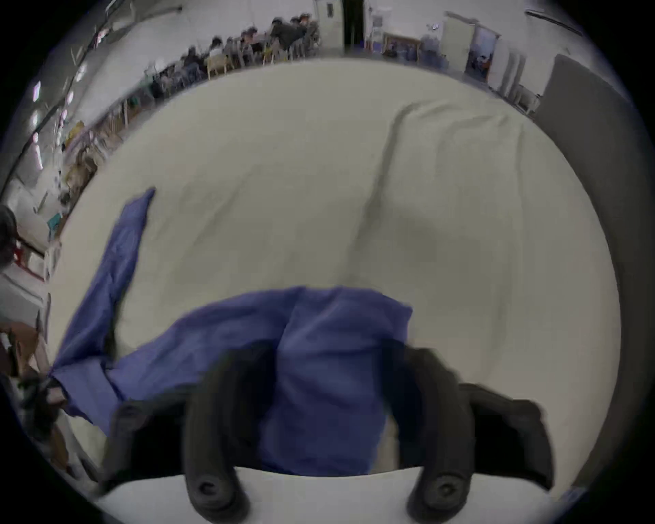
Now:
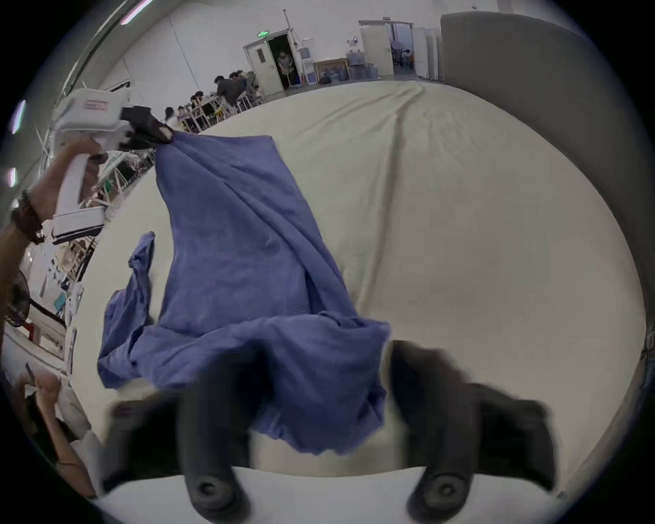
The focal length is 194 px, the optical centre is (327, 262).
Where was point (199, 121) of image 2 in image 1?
[245, 58]
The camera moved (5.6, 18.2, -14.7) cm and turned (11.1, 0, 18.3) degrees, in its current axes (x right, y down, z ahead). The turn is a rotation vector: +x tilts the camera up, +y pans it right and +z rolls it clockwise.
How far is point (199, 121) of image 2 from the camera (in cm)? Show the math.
Match in image 1: (245, 58)
Lens distortion: too large to triangulate
Estimated depth ≈ 352.2 cm
